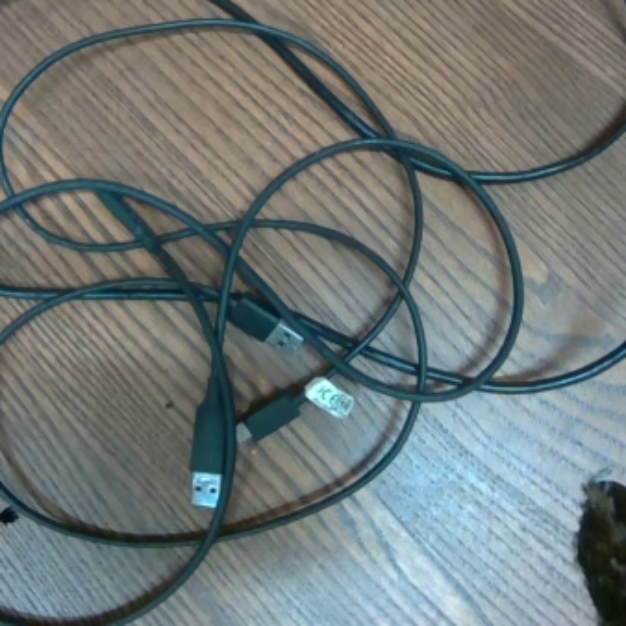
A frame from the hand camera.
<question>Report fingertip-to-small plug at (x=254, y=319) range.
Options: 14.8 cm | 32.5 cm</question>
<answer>14.8 cm</answer>
